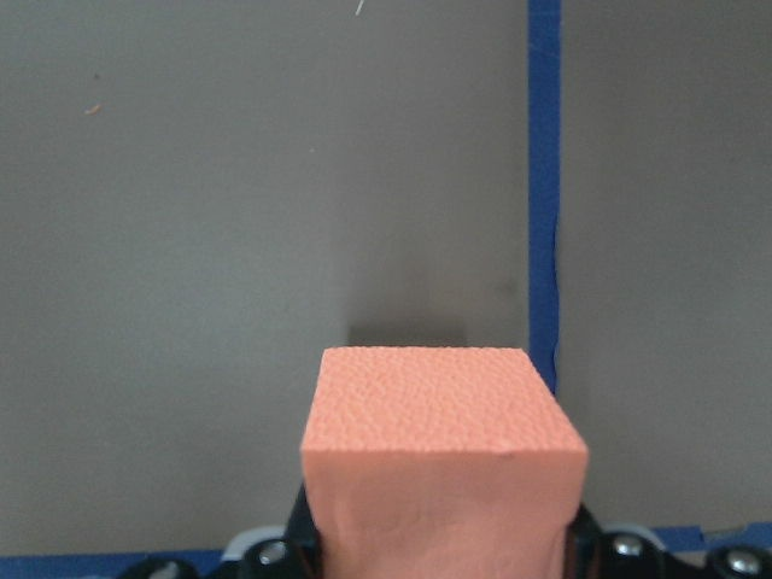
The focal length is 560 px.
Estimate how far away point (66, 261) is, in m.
0.18
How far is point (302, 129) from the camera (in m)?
0.17
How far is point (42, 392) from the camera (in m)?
0.19
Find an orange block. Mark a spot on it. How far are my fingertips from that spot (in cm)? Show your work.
Where the fingertips would meet: pixel (430, 493), depth: about 16.0 cm
Orange block: pixel (446, 458), depth: about 11.5 cm
Ahead = object depth - fingertip depth = 11.5 - 16.0 = -4.5 cm
Right of the fingertips: about 0.0 cm
Down from the fingertips: about -2.3 cm
Total distance = sqrt(ahead^2 + right^2 + down^2) = sqrt((-4.5)^2 + 0.0^2 + (-2.3)^2) = 5.1 cm
